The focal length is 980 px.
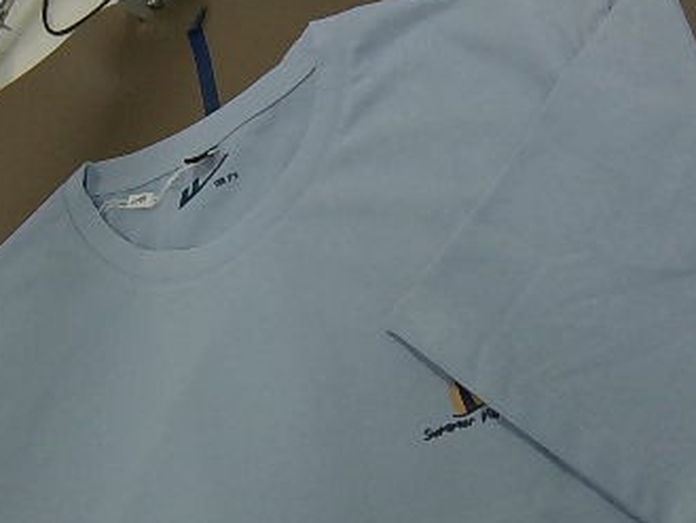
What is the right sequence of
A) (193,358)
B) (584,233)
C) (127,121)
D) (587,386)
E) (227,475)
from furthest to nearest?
(127,121) > (193,358) > (227,475) > (584,233) > (587,386)

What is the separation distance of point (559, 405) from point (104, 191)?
1.019 ft

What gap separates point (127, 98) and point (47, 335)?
0.151 meters

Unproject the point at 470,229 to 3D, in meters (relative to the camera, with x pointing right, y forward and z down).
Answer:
(0.055, 0.439, -0.014)

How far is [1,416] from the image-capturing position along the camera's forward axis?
1.791 ft

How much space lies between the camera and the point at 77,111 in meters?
0.616

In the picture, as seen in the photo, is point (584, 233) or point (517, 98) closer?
point (584, 233)

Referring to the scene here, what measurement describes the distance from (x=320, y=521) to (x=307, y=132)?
0.202 meters

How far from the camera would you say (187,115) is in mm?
566

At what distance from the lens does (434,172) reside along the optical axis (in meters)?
0.462

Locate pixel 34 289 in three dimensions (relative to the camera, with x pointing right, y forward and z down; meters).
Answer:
(-0.183, 0.572, 0.016)

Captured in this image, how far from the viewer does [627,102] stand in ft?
1.376

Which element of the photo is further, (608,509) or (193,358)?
(193,358)

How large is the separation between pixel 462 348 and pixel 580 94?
0.402 feet

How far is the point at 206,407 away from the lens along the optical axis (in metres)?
0.476

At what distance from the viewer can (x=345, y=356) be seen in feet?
1.466

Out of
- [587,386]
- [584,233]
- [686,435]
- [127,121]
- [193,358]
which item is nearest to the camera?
[686,435]

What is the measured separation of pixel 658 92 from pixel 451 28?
0.391 ft

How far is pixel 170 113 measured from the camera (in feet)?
1.878

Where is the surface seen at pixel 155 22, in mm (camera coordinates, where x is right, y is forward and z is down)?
(-117, 605, -145)

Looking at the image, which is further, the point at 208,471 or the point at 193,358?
the point at 193,358

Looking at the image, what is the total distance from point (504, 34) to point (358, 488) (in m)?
0.223

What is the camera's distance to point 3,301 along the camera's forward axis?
0.582m
